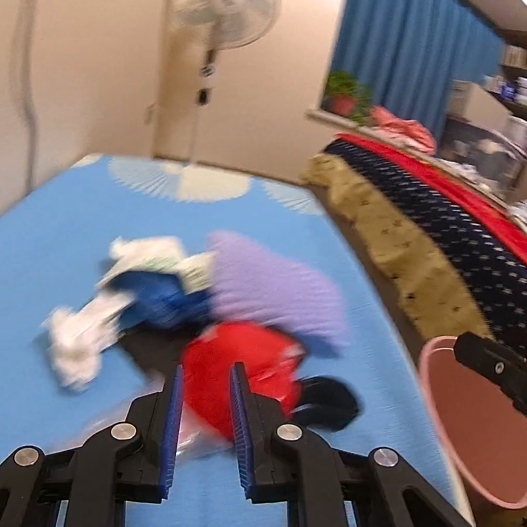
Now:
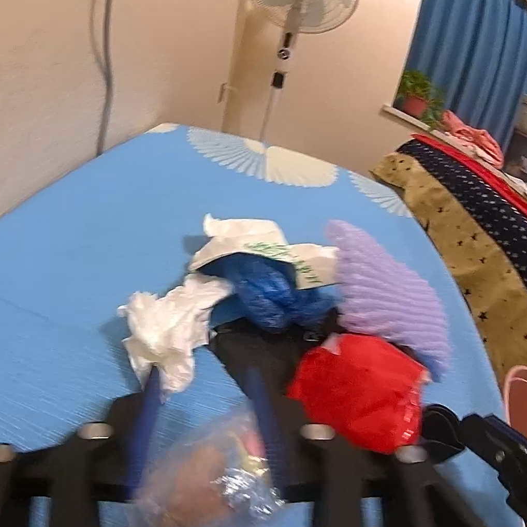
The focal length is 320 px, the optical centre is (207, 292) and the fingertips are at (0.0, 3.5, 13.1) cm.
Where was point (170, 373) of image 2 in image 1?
[82, 371]
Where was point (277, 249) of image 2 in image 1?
[166, 262]
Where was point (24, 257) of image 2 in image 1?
out of view
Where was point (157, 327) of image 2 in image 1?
[70, 335]
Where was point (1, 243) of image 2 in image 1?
out of view
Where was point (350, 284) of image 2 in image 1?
[222, 282]
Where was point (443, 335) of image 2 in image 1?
[335, 317]
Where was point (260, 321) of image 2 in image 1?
[158, 321]
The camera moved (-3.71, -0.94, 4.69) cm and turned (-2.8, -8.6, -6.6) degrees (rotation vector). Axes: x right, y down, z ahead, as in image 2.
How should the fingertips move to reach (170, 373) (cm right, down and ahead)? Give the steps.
Match in image 1: (82, 371)
Lens distortion: too large to triangulate
Depth by eye ≈ 15.1 cm
Right of the camera ≈ -1.8 cm
Down from the camera ≈ 4.0 cm
Offset = (right, down, depth) − fingertips = (-1.8, 4.0, 15.1) − (0.0, 3.5, 13.1) = (-1.8, 0.5, 2.0) cm
If I closed now, would that point be between the fingertips? no
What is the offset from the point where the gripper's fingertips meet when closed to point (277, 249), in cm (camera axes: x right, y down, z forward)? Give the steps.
Match in image 1: (166, 262)
Lens distortion: small
Without the rotation = (166, 262) rotated by (2.8, 8.6, 6.6) degrees = (219, 245)
Shift in x = 219 − 277 = -58 px
Pixels from centre = 219 − 207 = 12 px
Depth = (focal length × move right − pixels from centre × move ahead) / shift = (320 × (-3.71) − 12 × 4.69) / (-58) = (-1187.2 − 56.28) / (-58) = -1243.48 / (-58) = 21.4 cm
Right of the camera = (x − centre x) × depth / focal length = (277 − 207) × 21.4 / 320 = 4.7 cm
Down from the camera = (y − centre y) × depth / focal length = (249 − 292) × 21.4 / 320 = -2.9 cm
Offset = (right, down, depth) − fingertips = (4.7, -2.9, 21.4) − (0.0, 3.5, 13.1) = (4.7, -6.4, 8.3) cm
If I closed now, would that point be between the fingertips? no
